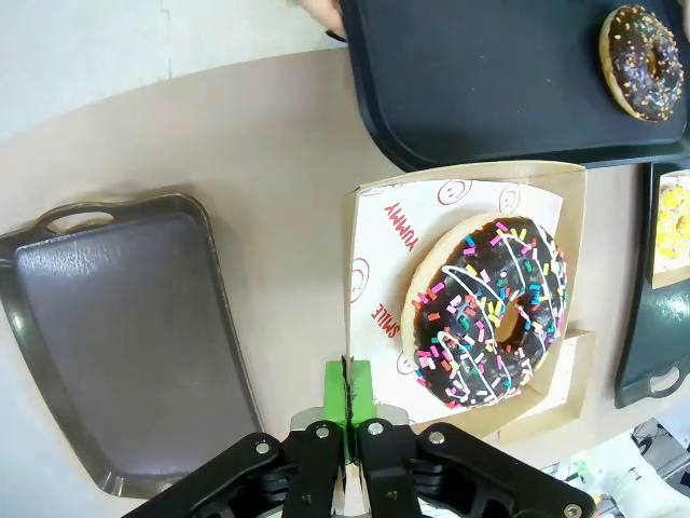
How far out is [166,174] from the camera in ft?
1.080

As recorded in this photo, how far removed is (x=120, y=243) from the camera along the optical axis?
342 millimetres

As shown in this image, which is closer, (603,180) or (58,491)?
(603,180)

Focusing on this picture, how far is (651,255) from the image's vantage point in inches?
14.57

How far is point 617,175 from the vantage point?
36.7cm

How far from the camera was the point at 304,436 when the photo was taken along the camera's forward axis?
0.100 m

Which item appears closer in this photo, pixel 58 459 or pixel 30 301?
pixel 30 301

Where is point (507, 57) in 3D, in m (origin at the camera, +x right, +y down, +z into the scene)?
(0.103, -0.130, 0.208)

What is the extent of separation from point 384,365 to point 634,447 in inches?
34.28

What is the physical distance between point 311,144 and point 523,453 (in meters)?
0.510

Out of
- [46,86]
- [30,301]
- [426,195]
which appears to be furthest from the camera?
[30,301]

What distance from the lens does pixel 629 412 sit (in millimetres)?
499

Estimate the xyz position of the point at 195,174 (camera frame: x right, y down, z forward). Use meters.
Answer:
(-0.135, -0.082, 0.332)

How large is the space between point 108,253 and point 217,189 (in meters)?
0.134

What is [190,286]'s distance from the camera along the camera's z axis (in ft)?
1.186

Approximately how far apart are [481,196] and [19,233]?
43.0 cm

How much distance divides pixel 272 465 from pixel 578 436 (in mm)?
603

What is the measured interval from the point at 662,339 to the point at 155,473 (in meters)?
0.764

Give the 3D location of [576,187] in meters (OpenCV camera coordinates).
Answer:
(0.113, -0.038, 0.166)

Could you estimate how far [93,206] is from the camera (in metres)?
0.303

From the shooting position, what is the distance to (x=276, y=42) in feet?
0.996

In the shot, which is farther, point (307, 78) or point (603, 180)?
point (603, 180)

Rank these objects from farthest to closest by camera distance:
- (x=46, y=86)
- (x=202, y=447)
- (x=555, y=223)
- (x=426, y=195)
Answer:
(x=202, y=447)
(x=46, y=86)
(x=555, y=223)
(x=426, y=195)
